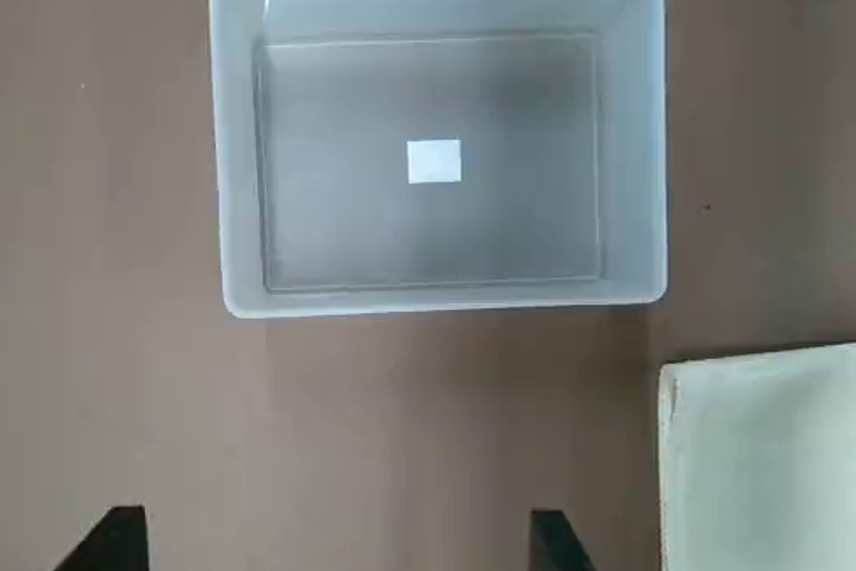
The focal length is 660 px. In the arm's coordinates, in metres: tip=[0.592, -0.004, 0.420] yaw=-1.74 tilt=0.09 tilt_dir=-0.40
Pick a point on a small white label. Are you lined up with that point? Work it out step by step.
Small white label: pixel (432, 159)
Spot straight below the gripper: (366, 345)
Gap right in the image ≈ 0.057 m
Gap up in the image ≈ 0.160 m
Image right, in the arm's axes = (cos(yaw), sin(yaw)) = (cos(-1.74), sin(-1.74)) = (-0.168, -0.986)
Image up, in the arm's axes = (-sin(yaw), cos(yaw)) = (0.986, -0.168)
Move = gap right × image right + gap up × image up = 0.057 × (-0.168, -0.986) + 0.160 × (0.986, -0.168) = (0.148, -0.083) m
New position = tip + move = (0.592, -0.004) + (0.148, -0.083) = (0.740, -0.087) m
Length of the move = √(0.148² + (-0.083)²) = 0.170 m
Lined up (within 0.02 m)? 0.170 ≥ 0.02, so no
